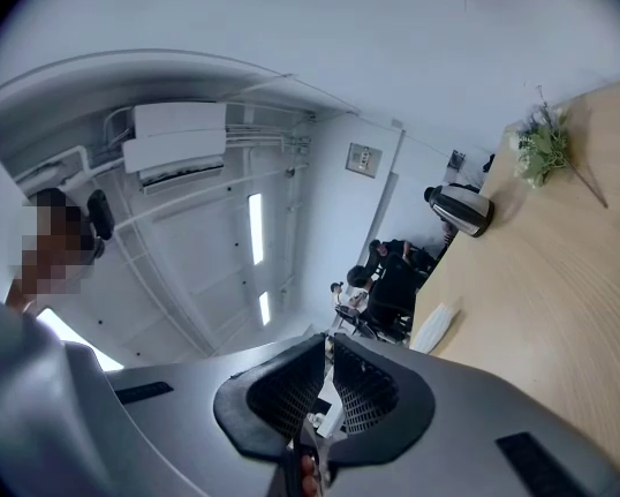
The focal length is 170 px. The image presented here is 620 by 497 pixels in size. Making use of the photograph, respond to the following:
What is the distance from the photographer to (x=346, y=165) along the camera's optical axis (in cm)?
276.2

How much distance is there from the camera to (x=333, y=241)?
357.5cm

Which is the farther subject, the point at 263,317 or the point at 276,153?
the point at 263,317

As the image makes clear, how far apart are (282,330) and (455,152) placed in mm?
5644

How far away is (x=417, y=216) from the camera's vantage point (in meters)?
2.515

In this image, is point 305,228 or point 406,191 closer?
point 406,191

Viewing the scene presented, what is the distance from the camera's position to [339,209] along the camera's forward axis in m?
3.192

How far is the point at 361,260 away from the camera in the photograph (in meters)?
3.441

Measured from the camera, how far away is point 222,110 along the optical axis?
135.4 centimetres

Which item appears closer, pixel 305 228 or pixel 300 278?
pixel 305 228

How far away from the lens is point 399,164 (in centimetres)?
230.1

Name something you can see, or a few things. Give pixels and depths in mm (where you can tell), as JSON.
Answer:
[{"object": "flowers", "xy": [543, 148]}, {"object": "electric kettle", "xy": [461, 209], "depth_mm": 431}]

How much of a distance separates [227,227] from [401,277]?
2.662m

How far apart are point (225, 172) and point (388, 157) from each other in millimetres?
2382

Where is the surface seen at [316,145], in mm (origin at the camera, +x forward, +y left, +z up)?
(2864, -88, 1833)

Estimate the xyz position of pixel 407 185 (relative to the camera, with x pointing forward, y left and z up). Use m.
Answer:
(2.386, -1.498, 1.000)

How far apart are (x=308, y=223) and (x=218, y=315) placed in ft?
9.055

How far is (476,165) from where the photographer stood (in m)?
1.645
